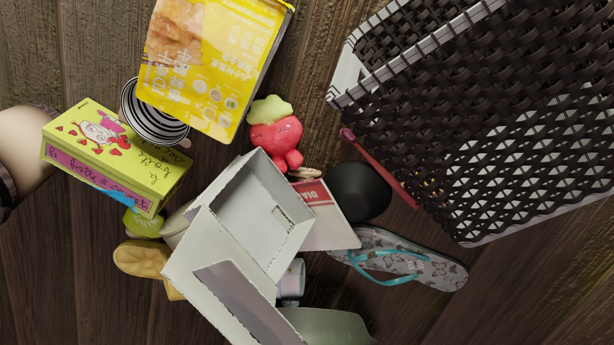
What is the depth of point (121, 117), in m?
0.773
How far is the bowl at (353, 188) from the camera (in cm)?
74.3
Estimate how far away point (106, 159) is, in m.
0.729
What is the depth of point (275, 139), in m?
0.694
